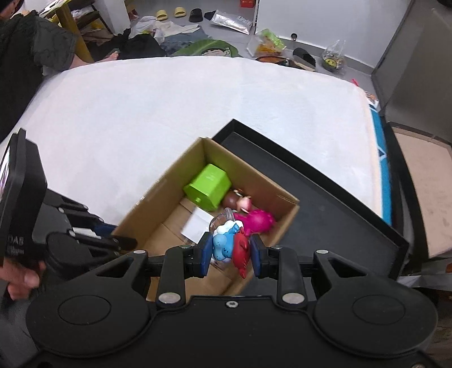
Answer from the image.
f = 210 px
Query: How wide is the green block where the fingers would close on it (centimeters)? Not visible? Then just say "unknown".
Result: about 5.1cm
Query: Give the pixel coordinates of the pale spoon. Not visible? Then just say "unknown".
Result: unknown
